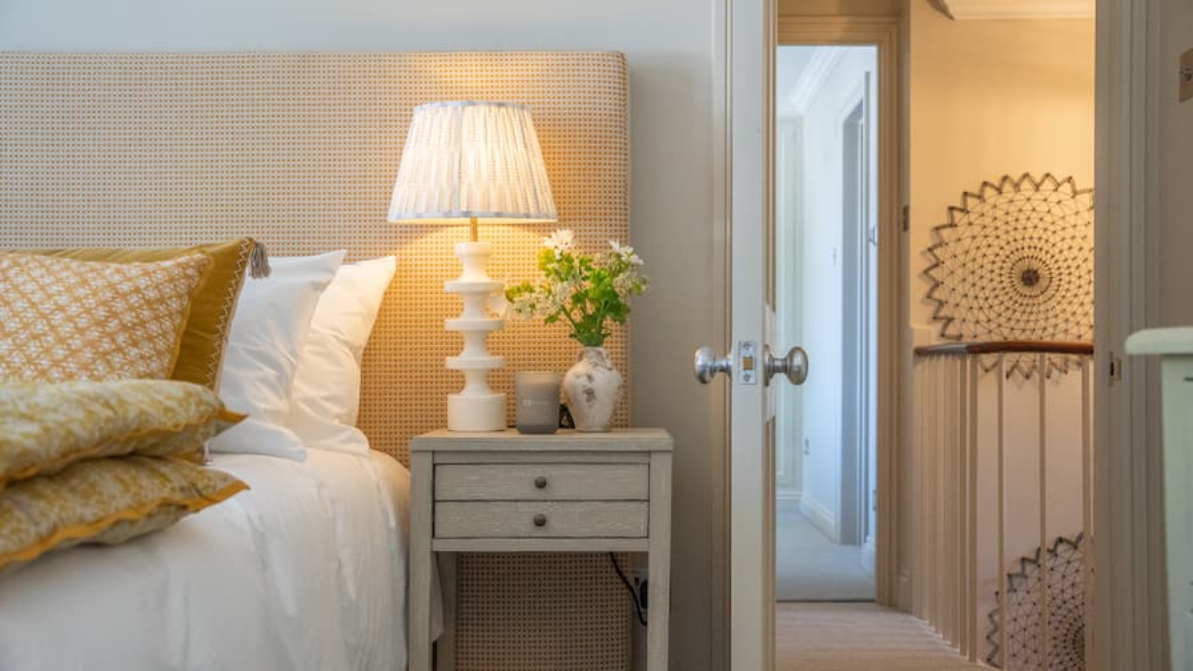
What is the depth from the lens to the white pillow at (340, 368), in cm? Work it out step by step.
Edges: (354, 262), (327, 449)
Physical size parallel to the image plane ≈ 37.6 cm
Size in the image = √((354 − 327)² + (449 − 262)²) = 189 px
Focal length ≈ 1270 px
Distance from the camera = focal length × physical size / size in the image = 1270 × 37.6 / 189 = 252.7 cm
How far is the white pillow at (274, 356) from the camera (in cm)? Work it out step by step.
Edges: (293, 257), (253, 455)
Physical size parallel to the image plane ≈ 36.9 cm
Size in the image = √((293 − 253)² + (455 − 257)²) = 202 px
Distance from the camera = focal length × physical size / size in the image = 1270 × 36.9 / 202 = 232.0 cm
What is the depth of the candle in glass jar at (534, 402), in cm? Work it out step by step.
Edges: (537, 371), (537, 434)
Physical size parallel to the image plane ≈ 12.1 cm
Size in the image = 434 − 371 = 63 px
Distance from the camera = focal length × physical size / size in the image = 1270 × 12.1 / 63 = 243.9 cm
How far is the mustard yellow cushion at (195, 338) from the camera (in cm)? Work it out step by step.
Edges: (26, 250), (248, 237)
Physical size parallel to the image plane ≈ 36.7 cm
Size in the image = √((248 − 26)² + (250 − 237)²) = 222 px
Distance from the camera = focal length × physical size / size in the image = 1270 × 36.7 / 222 = 210.0 cm
